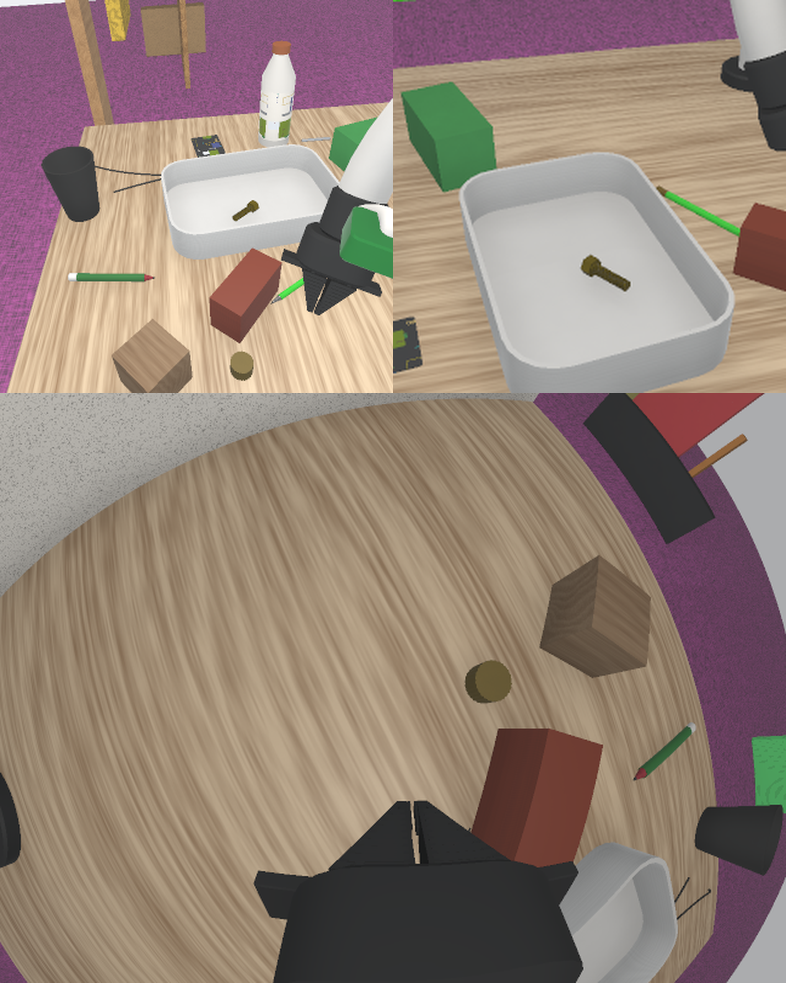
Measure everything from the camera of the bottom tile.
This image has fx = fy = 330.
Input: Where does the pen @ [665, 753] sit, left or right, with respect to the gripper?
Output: Right, as far as I can tell.
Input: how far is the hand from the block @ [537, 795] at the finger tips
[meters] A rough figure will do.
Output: My estimate: 0.06 m.
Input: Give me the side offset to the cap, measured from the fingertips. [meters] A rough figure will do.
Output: Maybe 0.05 m to the right.
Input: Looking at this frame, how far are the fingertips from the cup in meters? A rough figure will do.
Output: 0.35 m.
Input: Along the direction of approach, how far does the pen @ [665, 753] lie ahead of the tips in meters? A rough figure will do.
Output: 0.07 m from the fingertips.
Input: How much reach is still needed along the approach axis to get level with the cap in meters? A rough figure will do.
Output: I'd say 0.07 m.
